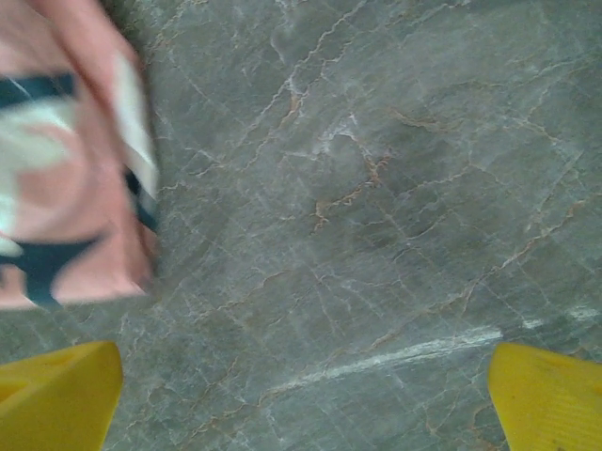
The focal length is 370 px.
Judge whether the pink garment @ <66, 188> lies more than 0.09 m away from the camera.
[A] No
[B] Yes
B

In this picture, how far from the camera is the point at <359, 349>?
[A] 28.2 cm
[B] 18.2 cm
B

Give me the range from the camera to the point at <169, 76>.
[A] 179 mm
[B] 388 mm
A

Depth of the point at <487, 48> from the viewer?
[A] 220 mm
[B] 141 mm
B

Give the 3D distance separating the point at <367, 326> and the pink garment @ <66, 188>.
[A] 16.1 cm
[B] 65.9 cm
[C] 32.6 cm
A

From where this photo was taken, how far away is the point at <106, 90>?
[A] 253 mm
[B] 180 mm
B

